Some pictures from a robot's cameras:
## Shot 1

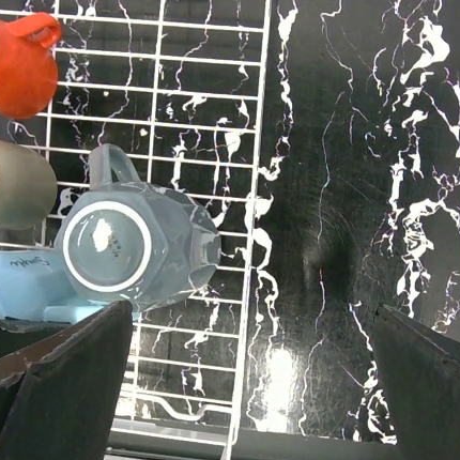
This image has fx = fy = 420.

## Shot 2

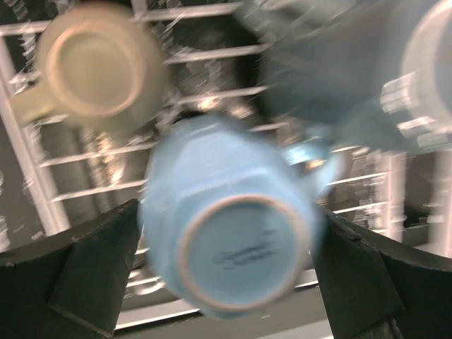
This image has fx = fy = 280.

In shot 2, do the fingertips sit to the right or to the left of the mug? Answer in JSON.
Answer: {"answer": "right"}
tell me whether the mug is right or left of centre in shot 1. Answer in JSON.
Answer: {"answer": "left"}
